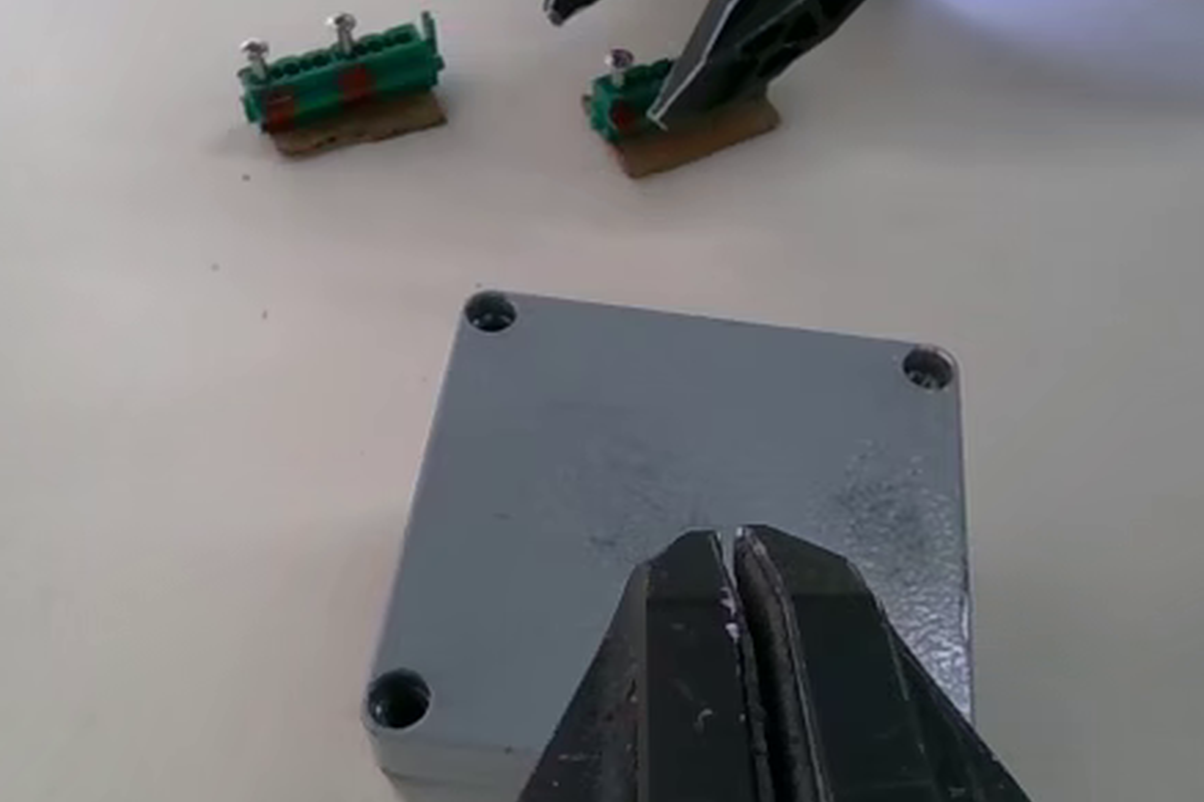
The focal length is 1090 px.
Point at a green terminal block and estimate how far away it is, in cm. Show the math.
Pixel: (383, 67)
Opposite edges: (242, 93), (436, 39)
Apparent span = √((436 - 242)² + (93 - 39)²) = 201 px
True span ≈ 4.5 cm
Depth = focal length × true span / apparent span = 1090 × 4.5 / 201 = 24.4 cm
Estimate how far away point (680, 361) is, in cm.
16.0
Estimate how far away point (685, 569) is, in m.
0.082
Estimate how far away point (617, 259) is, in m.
0.246
